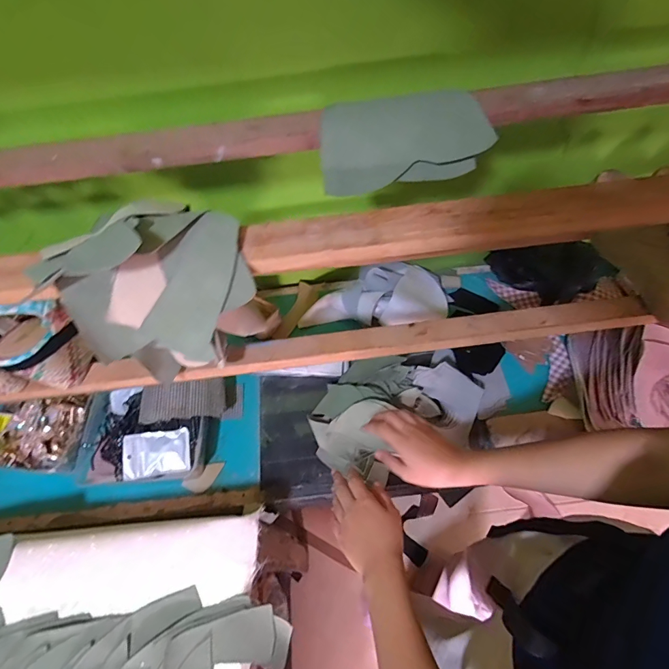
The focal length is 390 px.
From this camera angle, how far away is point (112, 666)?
1.429 feet

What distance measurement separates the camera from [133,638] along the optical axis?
44.6 centimetres

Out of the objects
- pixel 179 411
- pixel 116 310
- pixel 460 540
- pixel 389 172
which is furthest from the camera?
pixel 460 540

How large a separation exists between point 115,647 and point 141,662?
37 millimetres

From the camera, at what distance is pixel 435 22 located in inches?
20.24

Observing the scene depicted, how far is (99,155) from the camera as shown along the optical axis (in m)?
0.409

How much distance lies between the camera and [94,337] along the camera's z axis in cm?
30.6

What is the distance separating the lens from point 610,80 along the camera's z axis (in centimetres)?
40.7

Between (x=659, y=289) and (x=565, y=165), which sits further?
(x=565, y=165)

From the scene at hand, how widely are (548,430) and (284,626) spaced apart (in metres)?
0.509

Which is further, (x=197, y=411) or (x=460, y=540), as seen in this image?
(x=460, y=540)

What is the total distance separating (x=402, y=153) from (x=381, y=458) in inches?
14.85

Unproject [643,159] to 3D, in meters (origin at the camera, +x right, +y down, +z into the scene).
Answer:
(0.586, -0.331, 0.732)

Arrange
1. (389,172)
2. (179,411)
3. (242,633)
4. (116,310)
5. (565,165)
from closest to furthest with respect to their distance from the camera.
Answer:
(116,310) < (389,172) < (242,633) < (179,411) < (565,165)

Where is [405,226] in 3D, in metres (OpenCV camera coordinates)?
(0.060, -0.092, 0.331)

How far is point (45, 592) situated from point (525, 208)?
69.2 cm

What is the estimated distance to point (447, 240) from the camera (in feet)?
1.084

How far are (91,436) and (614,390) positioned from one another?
0.895m

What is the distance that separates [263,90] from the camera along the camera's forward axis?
21.14 inches

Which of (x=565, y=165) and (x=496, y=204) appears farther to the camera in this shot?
(x=565, y=165)

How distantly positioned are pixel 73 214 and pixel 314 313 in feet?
1.536

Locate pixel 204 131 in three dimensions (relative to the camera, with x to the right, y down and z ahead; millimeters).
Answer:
(-137, -215, 409)

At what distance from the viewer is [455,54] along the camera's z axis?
20.63 inches
